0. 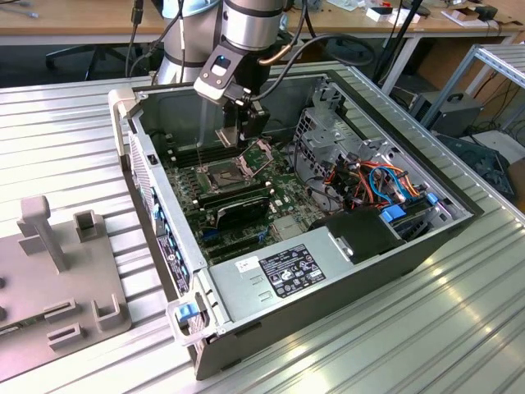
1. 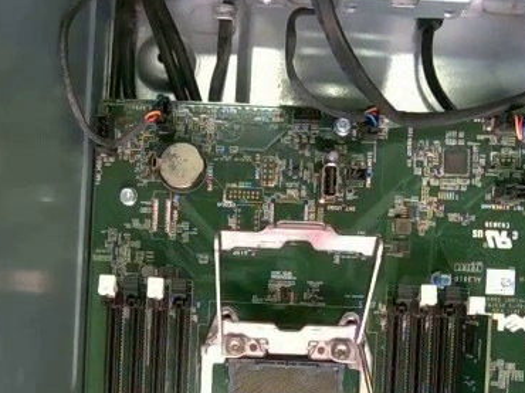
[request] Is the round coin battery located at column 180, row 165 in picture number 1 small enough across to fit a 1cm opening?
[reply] Nope.
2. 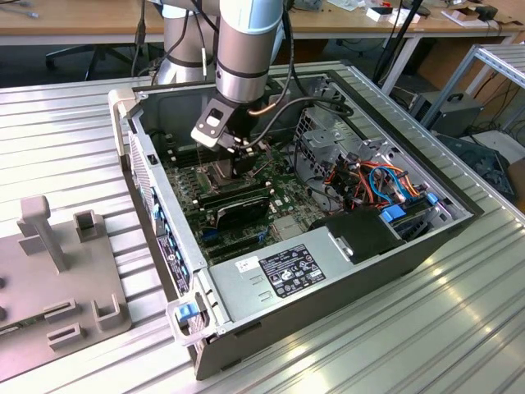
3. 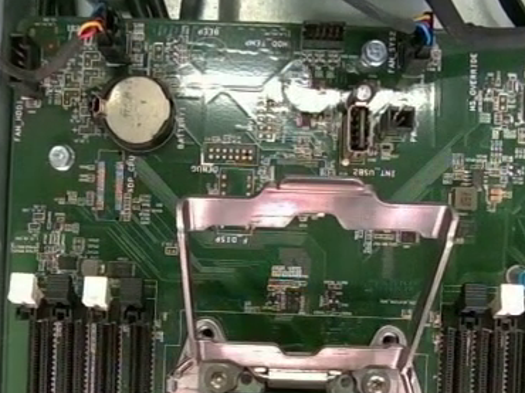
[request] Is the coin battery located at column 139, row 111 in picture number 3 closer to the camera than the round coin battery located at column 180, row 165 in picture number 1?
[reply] Yep.
